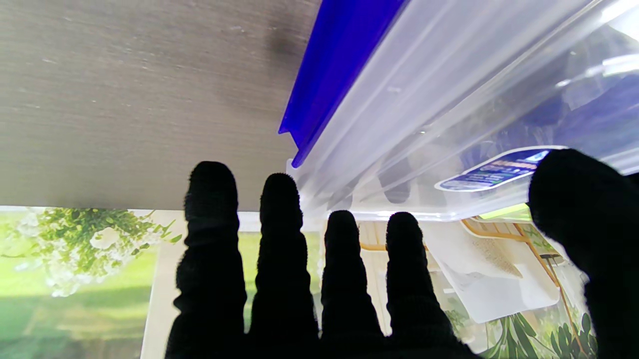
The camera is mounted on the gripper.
**Question:** If I'm looking through this camera, how far away is the spot at (486, 297) in cm?
**Answer:** 52.2 centimetres

**Question:** Find the distance between the spot at (78, 109) and the spot at (24, 260). Measure in cm.
**Answer:** 30.2 centimetres

**Question:** Give the depth of the spot at (78, 109) relative to the camera. Measure in cm.
**Answer:** 17.4 centimetres

**Question:** Who's closer to the camera, the spot at (257, 58) or the spot at (9, 231)?
**Answer:** the spot at (257, 58)

**Question:** What is the distance between the camera and the spot at (42, 49) in cm?
**Answer:** 12.9 centimetres

**Question:** How far is the spot at (24, 260) from me, looking through this camera in cm?
**Answer:** 33.0 centimetres

